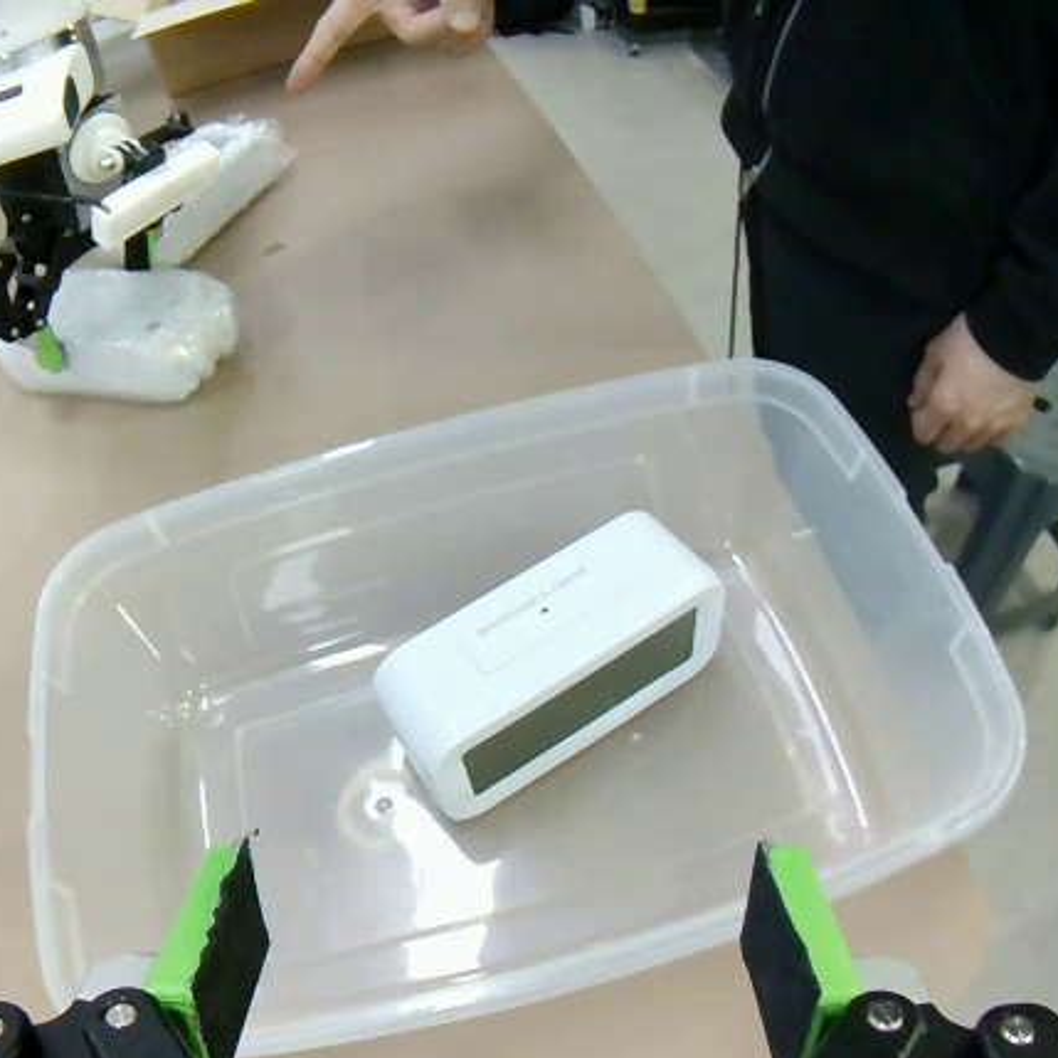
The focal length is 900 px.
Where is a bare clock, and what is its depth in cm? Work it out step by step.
Location: (553, 657)
Edges: (404, 751), (711, 567)
Size in the image = √((711 - 404)² + (751 - 567)²) = 358 px
Real size ≈ 13.4 cm
Depth = focal length · real size / size in the image = 900 · 13.4 / 358 = 33.7 cm
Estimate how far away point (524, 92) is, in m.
0.714
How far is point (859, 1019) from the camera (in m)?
0.085
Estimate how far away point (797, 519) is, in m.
0.367
